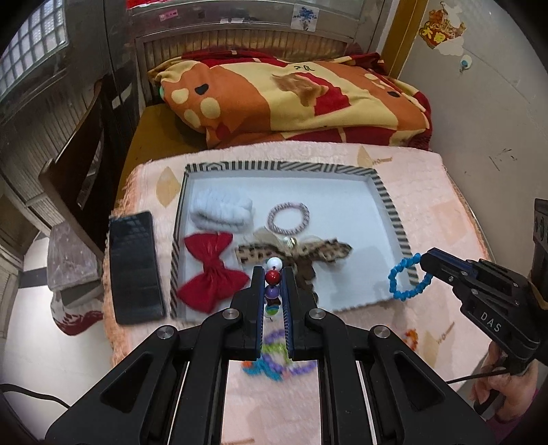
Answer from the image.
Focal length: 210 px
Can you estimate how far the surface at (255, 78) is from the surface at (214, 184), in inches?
8.4 in
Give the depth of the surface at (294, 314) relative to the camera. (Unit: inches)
3.1 in
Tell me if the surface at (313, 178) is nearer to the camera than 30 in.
yep
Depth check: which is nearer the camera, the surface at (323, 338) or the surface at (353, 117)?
the surface at (323, 338)
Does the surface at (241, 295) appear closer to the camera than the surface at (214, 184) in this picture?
yep
